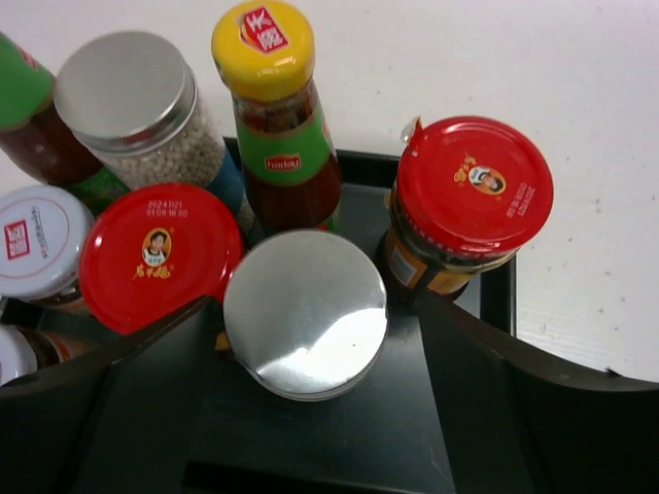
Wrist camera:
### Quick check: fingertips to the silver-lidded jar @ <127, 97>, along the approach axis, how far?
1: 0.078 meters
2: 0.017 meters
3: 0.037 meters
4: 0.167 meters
1

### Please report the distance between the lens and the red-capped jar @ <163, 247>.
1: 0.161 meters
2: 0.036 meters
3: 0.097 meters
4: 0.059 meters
1

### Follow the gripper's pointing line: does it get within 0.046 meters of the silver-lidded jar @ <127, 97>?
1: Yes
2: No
2

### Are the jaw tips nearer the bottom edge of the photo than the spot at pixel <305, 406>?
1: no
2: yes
1

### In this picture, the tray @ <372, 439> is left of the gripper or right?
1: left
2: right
2

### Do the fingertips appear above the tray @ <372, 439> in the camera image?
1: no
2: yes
2

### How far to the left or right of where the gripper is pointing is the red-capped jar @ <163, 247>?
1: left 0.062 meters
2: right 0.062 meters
1

